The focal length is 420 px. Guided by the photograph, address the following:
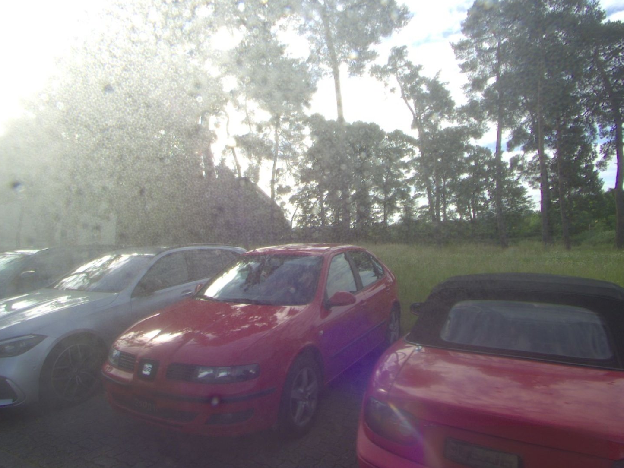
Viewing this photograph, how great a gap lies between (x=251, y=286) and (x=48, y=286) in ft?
8.69

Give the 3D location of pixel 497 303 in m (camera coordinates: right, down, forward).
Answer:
(1.15, 0.42, 2.76)

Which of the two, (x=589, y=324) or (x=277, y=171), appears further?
(x=277, y=171)

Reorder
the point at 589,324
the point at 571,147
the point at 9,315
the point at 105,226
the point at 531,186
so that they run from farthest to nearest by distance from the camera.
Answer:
the point at 105,226 > the point at 531,186 > the point at 571,147 > the point at 9,315 > the point at 589,324

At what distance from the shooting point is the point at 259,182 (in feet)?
46.6

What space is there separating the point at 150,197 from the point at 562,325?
1016 centimetres

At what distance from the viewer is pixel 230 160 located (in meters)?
13.2

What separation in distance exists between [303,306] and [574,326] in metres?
2.11

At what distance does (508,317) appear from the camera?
11.5 feet

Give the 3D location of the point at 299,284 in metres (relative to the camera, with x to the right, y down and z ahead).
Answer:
(-0.20, 0.69, 6.00)

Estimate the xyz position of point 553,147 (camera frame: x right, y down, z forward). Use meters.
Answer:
(26.16, -9.03, 49.02)

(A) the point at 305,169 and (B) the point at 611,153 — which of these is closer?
(B) the point at 611,153

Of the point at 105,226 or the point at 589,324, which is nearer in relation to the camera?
the point at 589,324

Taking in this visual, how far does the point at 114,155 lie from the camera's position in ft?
83.3

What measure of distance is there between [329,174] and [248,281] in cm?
5140

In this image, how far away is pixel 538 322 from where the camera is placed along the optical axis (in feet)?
11.4

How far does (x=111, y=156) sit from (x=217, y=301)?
26.5 m

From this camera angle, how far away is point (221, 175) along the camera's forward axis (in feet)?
49.4

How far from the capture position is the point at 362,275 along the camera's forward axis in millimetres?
4820

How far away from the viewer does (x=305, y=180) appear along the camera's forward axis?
58.6 metres

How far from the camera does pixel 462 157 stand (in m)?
52.0

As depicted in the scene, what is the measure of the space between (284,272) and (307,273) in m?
0.94

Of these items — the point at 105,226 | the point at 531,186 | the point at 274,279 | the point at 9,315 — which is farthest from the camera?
the point at 105,226
